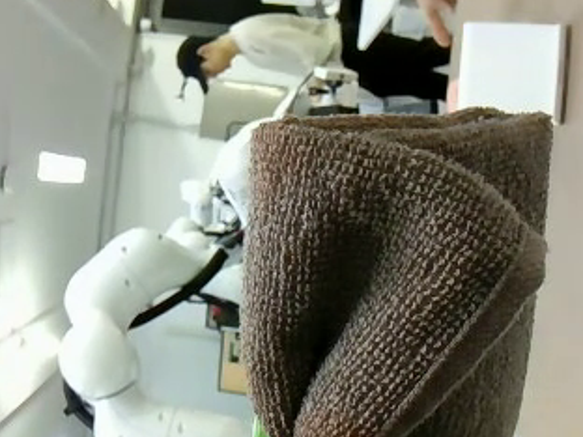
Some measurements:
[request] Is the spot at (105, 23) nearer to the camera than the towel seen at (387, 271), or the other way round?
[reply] The towel seen at (387, 271).
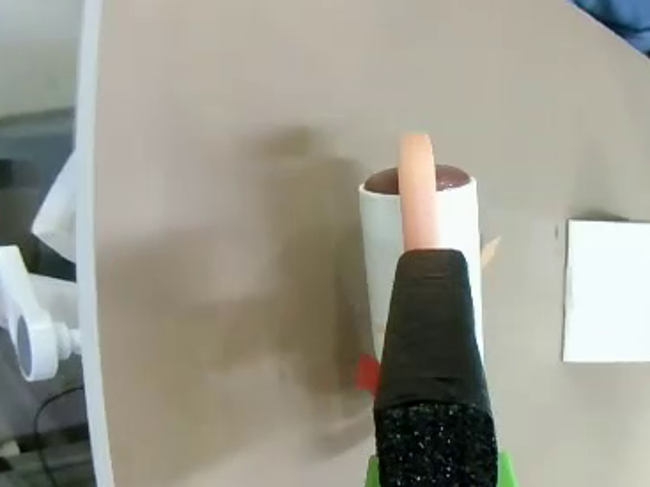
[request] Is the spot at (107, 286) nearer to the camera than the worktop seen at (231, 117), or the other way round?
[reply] The spot at (107, 286).
